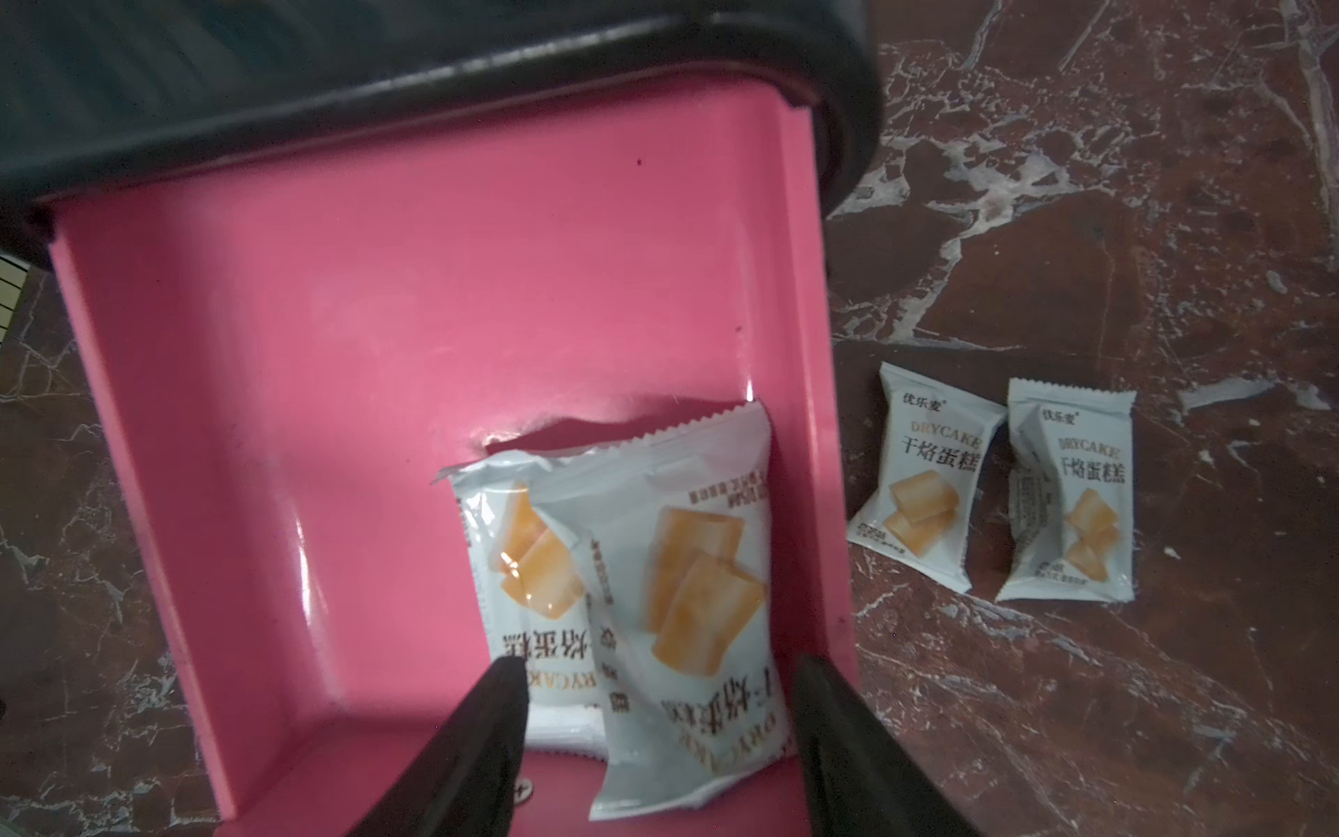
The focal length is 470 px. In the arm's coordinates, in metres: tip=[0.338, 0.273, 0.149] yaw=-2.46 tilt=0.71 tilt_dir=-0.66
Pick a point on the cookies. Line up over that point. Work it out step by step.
Cookies: pixel (694, 579)
Going straight down, the gripper lands at: (664, 674)
Gap right in the image ≈ 0.007 m
Gap up in the image ≈ 0.018 m
Image right, in the arm's axes = (cos(yaw), sin(yaw)) = (cos(-2.46), sin(-2.46)) = (-0.777, -0.630)
Image up, in the arm's axes = (-sin(yaw), cos(yaw)) = (0.630, -0.777)
Move = gap right × image right + gap up × image up = 0.007 × (-0.777, -0.630) + 0.018 × (0.630, -0.777) = (0.006, -0.018) m
New position = tip + move = (0.338, 0.273) + (0.006, -0.018) = (0.344, 0.255) m
Length of the move = √(0.006² + (-0.018)²) = 0.019 m
Lined up before the move (within 0.02 m)? 0.019 < 0.02, so yes
